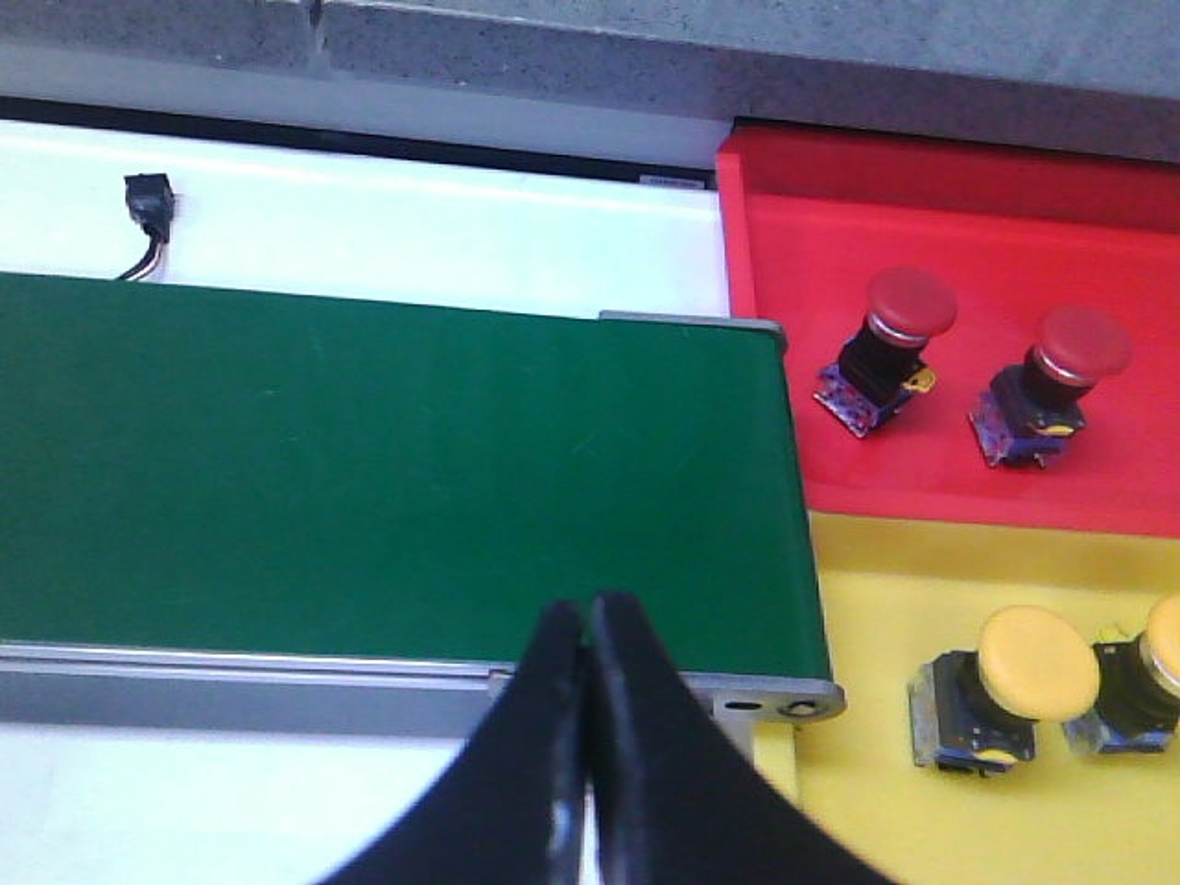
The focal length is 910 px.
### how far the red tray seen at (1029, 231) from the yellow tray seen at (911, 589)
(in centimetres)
26.2

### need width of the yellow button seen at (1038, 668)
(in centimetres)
3.6

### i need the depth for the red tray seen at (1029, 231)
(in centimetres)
53.1

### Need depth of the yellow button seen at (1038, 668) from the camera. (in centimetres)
28.6

